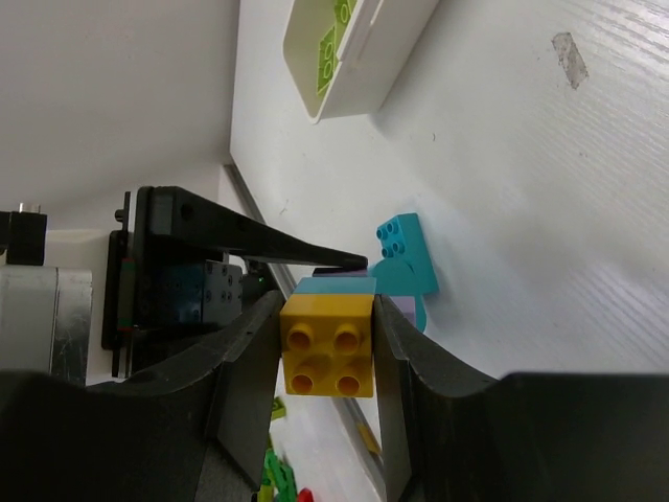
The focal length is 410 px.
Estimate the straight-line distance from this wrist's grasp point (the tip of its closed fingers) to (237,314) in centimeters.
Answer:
11.7

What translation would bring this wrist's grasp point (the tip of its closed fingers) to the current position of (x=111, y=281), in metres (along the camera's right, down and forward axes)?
(-0.090, -0.005, 0.018)

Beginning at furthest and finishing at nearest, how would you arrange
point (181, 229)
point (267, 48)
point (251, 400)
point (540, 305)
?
point (267, 48) > point (540, 305) > point (181, 229) > point (251, 400)

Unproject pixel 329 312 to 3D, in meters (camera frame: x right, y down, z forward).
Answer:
(-0.005, 0.021, 0.136)

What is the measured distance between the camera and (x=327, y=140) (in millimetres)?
437

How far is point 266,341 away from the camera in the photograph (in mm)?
112

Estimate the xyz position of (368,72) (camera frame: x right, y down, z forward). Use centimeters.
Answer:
(1.8, -12.9, 30.1)

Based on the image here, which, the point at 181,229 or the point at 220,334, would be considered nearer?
the point at 220,334

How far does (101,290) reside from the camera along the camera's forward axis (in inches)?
6.47

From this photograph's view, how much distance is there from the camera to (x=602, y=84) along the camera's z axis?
0.633 feet

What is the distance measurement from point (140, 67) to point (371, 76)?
19.35 inches

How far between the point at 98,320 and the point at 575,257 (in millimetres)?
229

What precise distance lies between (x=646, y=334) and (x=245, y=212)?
0.62 metres

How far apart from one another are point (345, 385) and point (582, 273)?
0.15m

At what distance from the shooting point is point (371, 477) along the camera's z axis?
1.458ft

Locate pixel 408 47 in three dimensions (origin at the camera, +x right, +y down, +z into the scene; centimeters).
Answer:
(4.7, -14.5, 29.6)

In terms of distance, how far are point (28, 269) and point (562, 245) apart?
234mm

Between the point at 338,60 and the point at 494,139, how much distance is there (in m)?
0.12

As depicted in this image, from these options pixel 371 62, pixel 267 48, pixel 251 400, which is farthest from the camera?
pixel 267 48

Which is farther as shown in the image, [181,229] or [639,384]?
[181,229]

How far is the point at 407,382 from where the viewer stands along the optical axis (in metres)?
0.07

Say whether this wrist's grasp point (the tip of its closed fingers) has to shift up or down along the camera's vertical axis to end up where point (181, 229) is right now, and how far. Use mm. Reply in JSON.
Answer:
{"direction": "up", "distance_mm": 27}

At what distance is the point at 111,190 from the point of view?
0.75 meters

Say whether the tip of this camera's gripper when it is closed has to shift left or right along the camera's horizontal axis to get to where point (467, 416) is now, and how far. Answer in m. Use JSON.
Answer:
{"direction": "right", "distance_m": 0.019}

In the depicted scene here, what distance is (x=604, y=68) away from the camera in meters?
0.19

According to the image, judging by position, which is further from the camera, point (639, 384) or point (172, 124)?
point (172, 124)

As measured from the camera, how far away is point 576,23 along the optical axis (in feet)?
0.66
